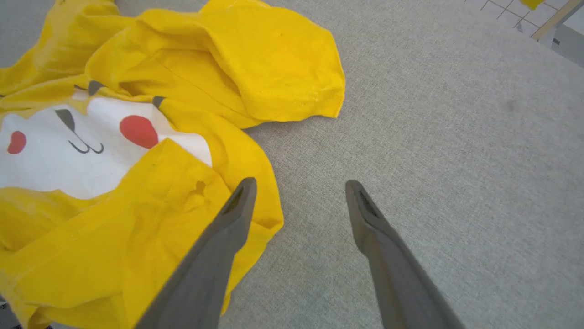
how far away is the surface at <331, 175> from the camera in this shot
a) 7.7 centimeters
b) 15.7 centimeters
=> b
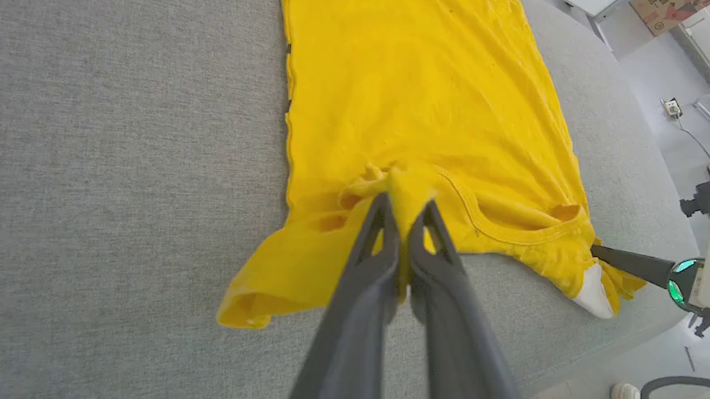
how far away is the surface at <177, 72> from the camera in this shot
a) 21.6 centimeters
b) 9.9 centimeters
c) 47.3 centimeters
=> a
